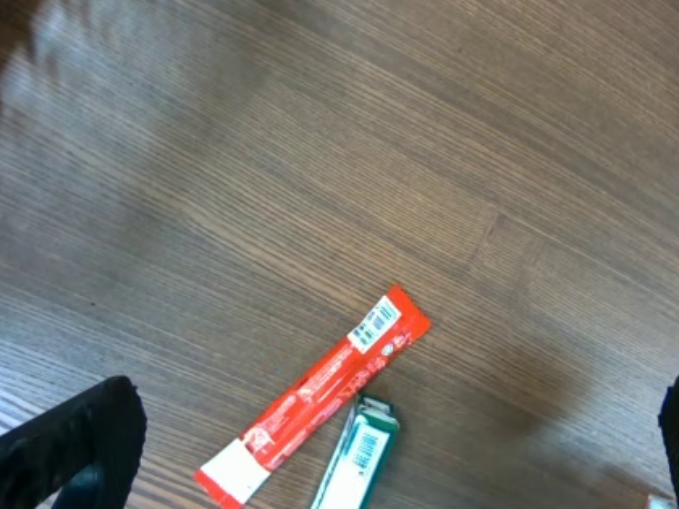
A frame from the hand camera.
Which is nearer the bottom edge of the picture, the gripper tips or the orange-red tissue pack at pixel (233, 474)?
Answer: the orange-red tissue pack at pixel (233, 474)
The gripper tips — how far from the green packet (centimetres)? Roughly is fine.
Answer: 20
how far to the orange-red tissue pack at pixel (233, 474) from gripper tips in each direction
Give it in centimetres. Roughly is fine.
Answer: left 10; down 19; forward 13
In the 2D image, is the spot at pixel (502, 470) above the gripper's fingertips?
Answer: no
